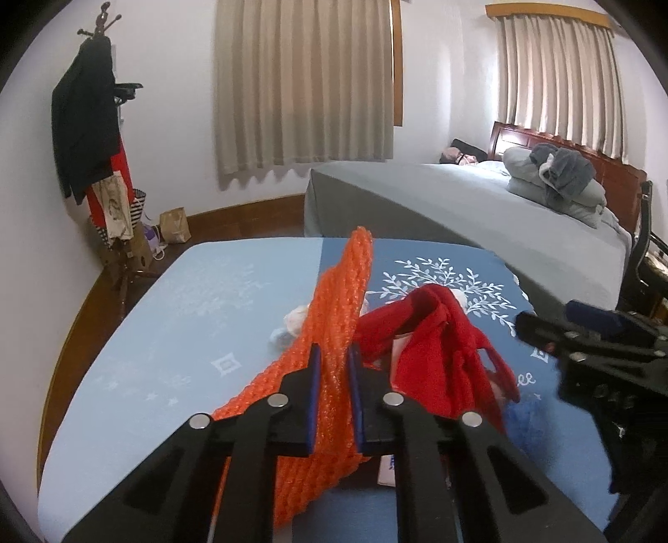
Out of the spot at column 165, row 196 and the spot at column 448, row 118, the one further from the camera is the spot at column 448, row 118.
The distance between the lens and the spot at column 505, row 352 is 0.2 meters.
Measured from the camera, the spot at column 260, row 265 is 0.4 meters away.
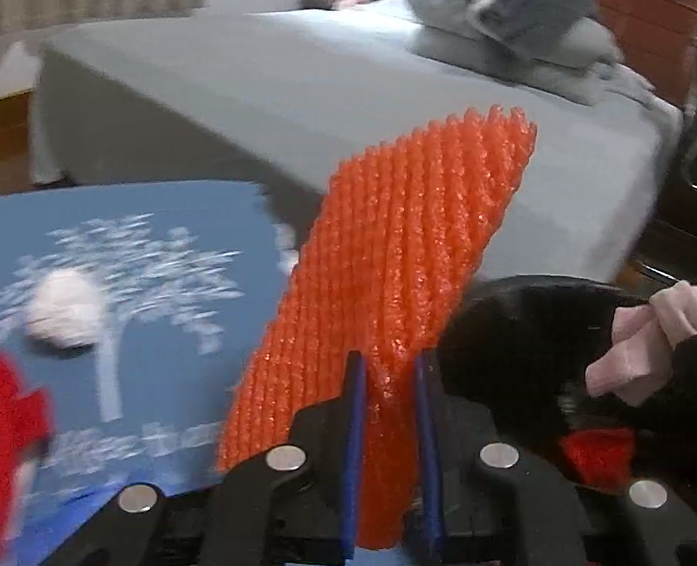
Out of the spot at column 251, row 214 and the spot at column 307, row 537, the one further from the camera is the spot at column 251, row 214.
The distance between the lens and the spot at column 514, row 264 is 0.5 meters.
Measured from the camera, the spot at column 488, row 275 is 0.5 meters away.
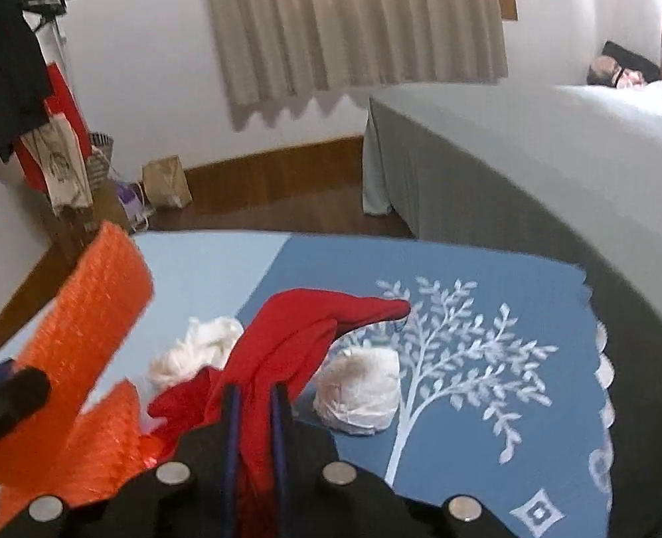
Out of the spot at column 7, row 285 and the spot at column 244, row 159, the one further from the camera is the spot at column 244, row 159.
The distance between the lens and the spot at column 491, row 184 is 0.8 meters.
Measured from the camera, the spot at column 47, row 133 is 1.1 meters away.
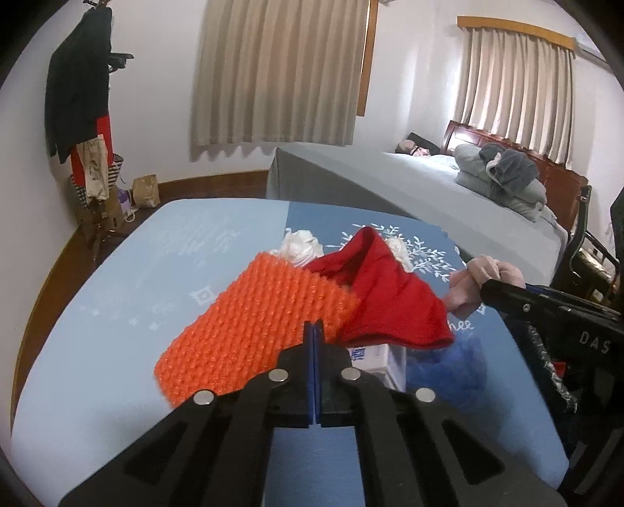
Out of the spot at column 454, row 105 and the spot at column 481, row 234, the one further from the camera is the spot at column 454, row 105.
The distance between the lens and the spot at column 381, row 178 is 1.0 meters.
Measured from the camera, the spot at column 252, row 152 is 1.9 meters away.
